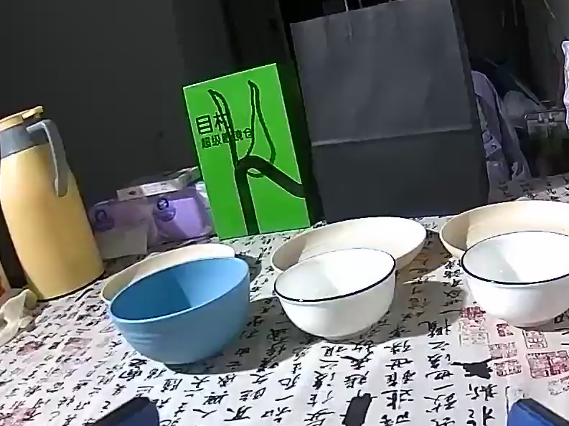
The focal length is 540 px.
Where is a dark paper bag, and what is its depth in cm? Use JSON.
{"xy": [387, 81], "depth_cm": 75.2}
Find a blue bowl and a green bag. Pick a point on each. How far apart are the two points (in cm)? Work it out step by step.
Blue bowl: at (191, 317), depth: about 46.7 cm
Green bag: at (247, 120), depth: about 83.7 cm
Difference in the image plane: about 29.2 cm
Depth difference = 83.7 - 46.7 = 37.0 cm
Distance = sqrt(difference in the image plane^2 + depth difference^2) = sqrt(29.2^2 + 37.0^2) = 47.1 cm
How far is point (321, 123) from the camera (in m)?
0.815
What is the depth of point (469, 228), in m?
0.692
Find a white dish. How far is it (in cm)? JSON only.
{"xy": [519, 262], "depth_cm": 50.9}
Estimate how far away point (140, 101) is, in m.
3.008
